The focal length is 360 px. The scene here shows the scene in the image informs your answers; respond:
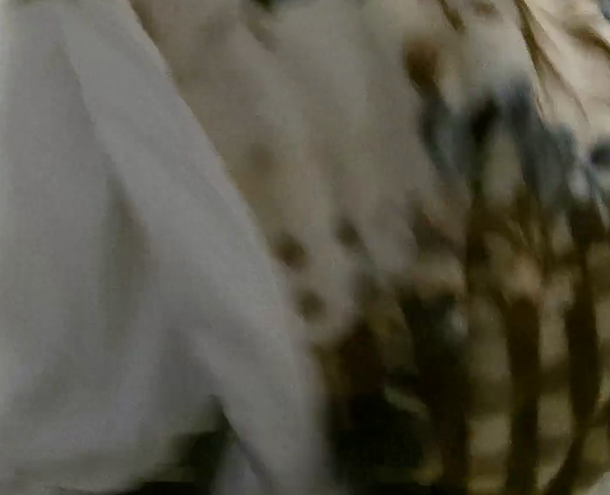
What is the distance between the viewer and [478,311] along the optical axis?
0.363ft

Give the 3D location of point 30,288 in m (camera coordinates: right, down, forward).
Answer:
(-0.126, 0.013, 0.129)

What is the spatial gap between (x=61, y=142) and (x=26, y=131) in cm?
2.8

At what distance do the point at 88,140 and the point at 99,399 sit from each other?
0.368 ft

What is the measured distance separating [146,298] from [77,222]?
52 millimetres

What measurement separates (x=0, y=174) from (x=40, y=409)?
0.395 ft

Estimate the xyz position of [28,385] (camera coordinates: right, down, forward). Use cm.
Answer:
(-12.6, 5.8, 11.7)

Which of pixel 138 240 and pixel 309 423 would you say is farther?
pixel 138 240

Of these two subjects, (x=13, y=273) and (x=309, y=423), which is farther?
(x=13, y=273)

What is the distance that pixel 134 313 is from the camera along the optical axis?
122 millimetres

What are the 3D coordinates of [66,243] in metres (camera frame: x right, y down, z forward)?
(-0.104, -0.006, 0.131)

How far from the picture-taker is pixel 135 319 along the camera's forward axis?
0.398 ft

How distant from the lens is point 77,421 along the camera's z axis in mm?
113

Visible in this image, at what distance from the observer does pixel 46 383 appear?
0.118 meters

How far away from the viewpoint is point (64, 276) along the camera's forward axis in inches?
5.10

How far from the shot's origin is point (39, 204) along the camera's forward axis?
134 millimetres

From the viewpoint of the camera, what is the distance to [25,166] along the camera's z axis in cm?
13.4

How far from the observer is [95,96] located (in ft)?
0.426

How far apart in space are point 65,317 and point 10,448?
79 mm

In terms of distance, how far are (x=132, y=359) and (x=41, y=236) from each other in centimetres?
7.6
